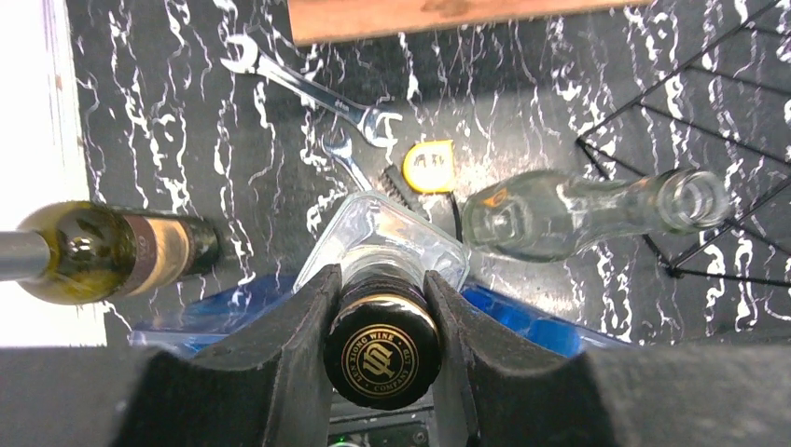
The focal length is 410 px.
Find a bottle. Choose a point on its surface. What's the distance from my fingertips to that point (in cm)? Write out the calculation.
Where the fingertips would meet: at (381, 275), depth ≈ 14.9 cm
Bottle: at (89, 253), depth ≈ 25.8 cm
Forward = object depth - fingertip depth = 25.8 - 14.9 = 10.9 cm
Right of the fingertips ≈ -19.2 cm
Down from the fingertips ≈ -0.1 cm
Straight-line distance = √(forward² + right² + down²) = √(10.9² + (-19.2)² + (-0.1)²) = 22.1 cm
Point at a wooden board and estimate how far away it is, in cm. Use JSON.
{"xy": [327, 20], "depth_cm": 46.0}
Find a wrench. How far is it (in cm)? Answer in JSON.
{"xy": [254, 64], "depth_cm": 46.2}
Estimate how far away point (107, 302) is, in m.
0.450
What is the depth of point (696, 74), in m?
0.494
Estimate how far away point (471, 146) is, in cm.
47.7
